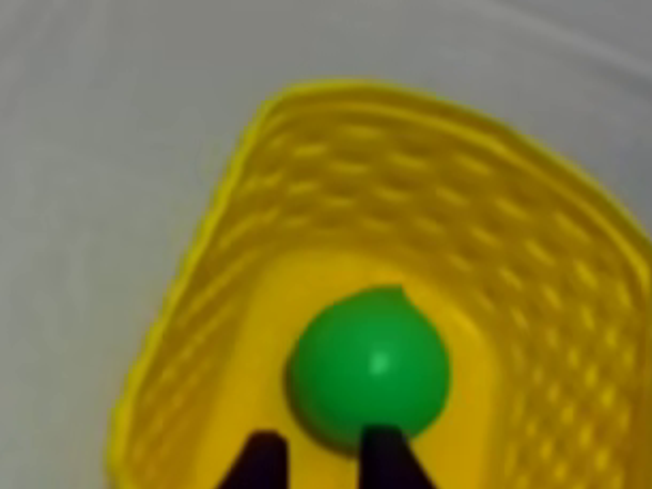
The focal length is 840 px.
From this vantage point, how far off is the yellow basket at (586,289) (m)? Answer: 0.345 m.
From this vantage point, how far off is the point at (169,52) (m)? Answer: 0.425 m.
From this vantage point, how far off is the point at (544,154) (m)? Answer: 0.321 m.
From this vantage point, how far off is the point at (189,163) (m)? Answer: 0.392 m.
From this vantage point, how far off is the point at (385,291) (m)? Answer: 0.321 m.
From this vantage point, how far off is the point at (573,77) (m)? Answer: 0.513 m.
